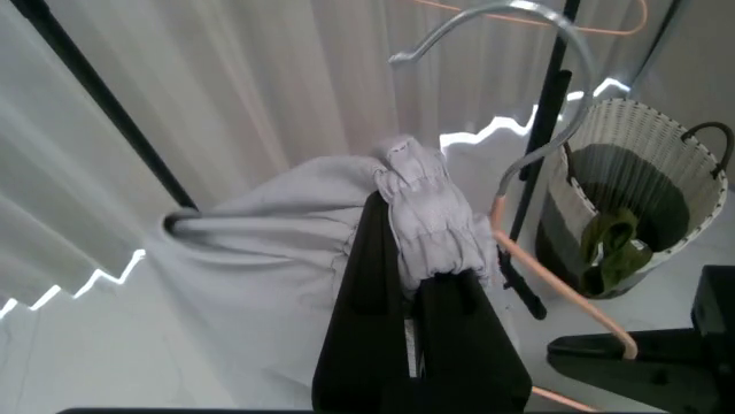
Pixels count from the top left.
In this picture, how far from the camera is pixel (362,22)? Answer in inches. 44.6 inches
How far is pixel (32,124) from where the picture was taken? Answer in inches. 39.6 inches
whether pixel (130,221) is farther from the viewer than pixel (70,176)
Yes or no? yes
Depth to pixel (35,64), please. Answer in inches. 35.7 inches
